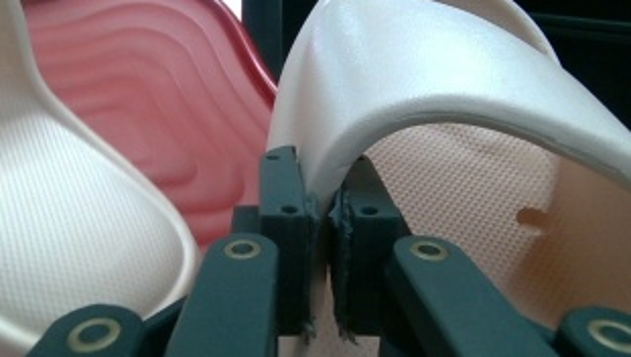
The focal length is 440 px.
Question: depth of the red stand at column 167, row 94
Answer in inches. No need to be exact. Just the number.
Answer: 11

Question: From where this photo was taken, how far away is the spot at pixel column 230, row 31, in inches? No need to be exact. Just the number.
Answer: 13

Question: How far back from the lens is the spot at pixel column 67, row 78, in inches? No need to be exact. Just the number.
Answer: 10

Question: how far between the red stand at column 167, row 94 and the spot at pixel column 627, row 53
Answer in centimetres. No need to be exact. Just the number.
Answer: 105

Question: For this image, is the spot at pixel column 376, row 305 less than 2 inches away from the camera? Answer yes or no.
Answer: No.

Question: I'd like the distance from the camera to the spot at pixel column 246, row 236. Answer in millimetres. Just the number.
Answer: 80

